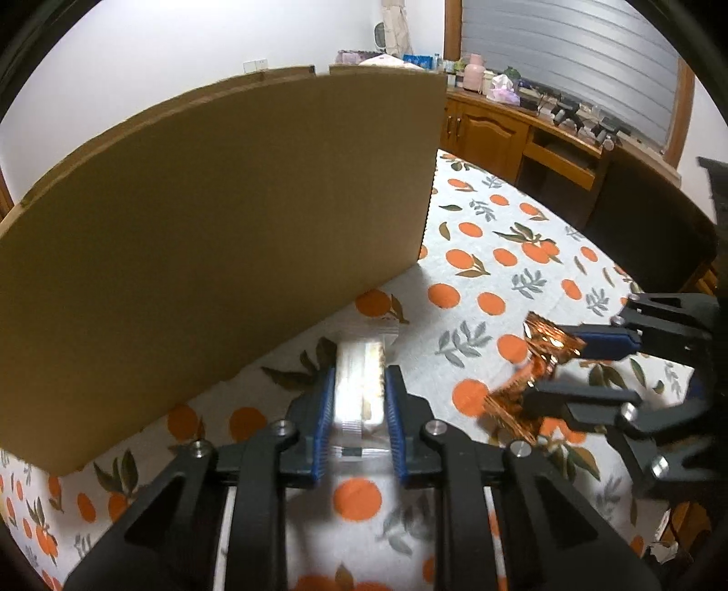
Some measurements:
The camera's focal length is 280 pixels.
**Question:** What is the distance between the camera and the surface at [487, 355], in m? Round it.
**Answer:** 0.14 metres

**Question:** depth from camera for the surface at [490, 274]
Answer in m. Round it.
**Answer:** 0.18 metres

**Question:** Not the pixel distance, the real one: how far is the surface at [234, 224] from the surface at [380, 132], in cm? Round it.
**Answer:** 6 centimetres

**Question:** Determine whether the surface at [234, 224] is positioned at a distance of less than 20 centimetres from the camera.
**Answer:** yes

